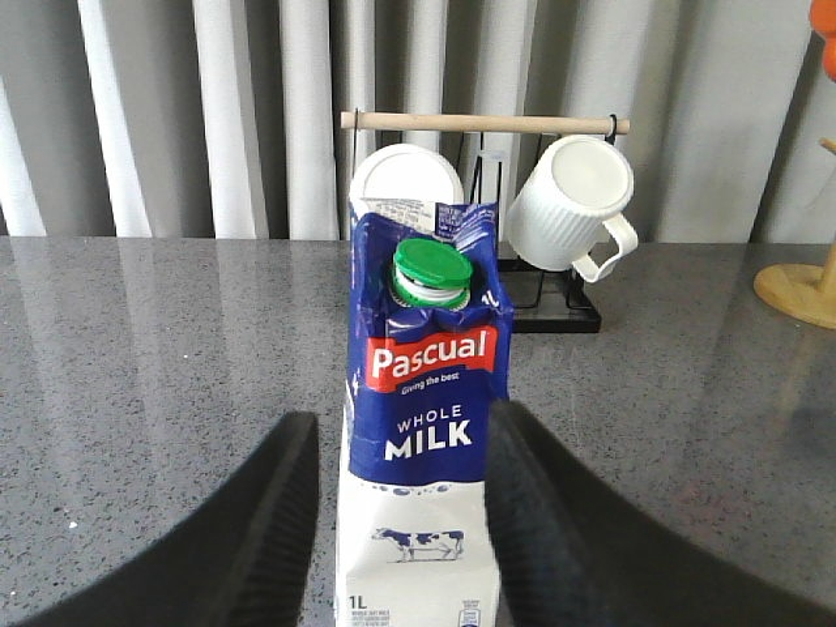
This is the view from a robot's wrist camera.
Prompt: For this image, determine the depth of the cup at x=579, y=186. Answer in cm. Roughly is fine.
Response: 49

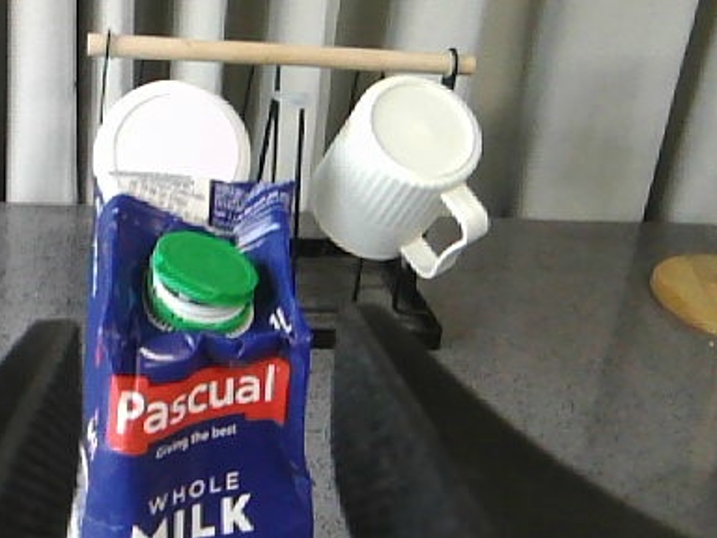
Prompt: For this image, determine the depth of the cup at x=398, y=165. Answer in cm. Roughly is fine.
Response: 51

